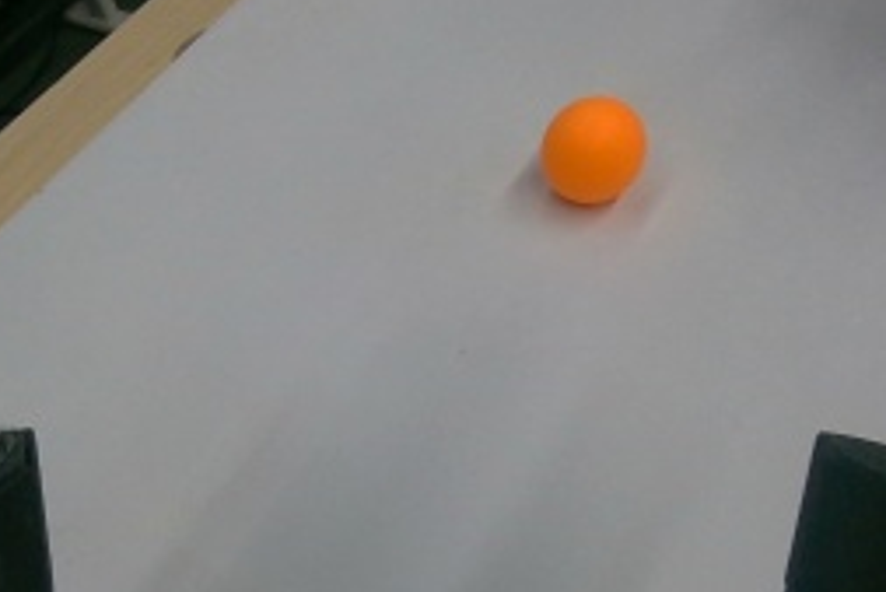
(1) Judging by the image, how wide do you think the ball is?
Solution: 1.5 inches
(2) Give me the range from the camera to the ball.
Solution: 11.3 inches
